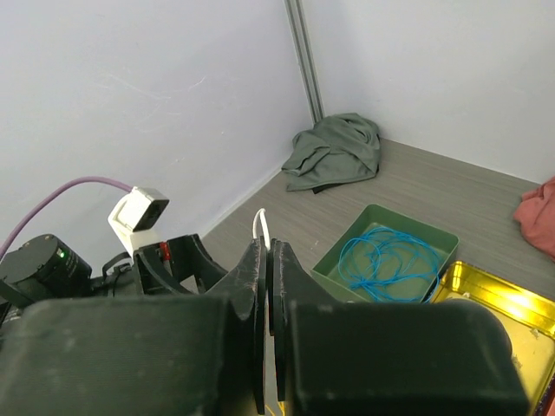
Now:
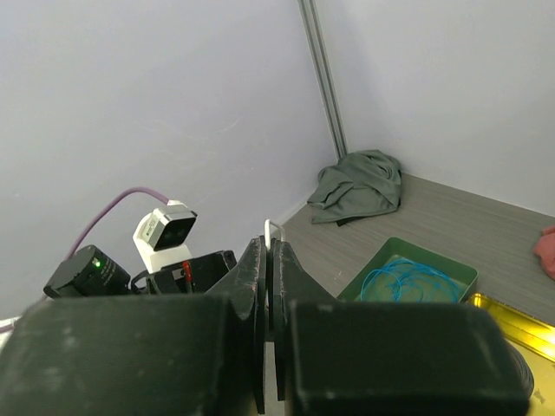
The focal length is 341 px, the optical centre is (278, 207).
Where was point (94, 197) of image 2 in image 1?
[39, 162]
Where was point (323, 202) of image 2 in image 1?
[299, 168]
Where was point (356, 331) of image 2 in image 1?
on the gripper
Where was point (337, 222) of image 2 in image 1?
[313, 189]
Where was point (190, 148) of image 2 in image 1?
[151, 108]
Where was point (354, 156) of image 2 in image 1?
[331, 120]
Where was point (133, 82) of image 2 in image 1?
[78, 26]
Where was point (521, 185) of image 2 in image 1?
[502, 149]
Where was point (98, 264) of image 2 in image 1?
moved
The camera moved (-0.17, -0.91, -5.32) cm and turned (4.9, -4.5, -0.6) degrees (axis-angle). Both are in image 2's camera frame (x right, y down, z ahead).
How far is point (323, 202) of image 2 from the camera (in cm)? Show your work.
Same point in image 1: (299, 168)
Lens distortion: small
With the camera's turn undone = (299, 168) rotated by (-4.9, 4.5, 0.6) degrees = (326, 198)
Shift in y = 198 - 202 = -4 px, too small to triangulate
Depth ≈ 94.0 cm
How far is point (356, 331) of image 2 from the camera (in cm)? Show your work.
Same point in image 1: it moves with the camera, so can't triangulate
Depth ≈ 3.2 cm
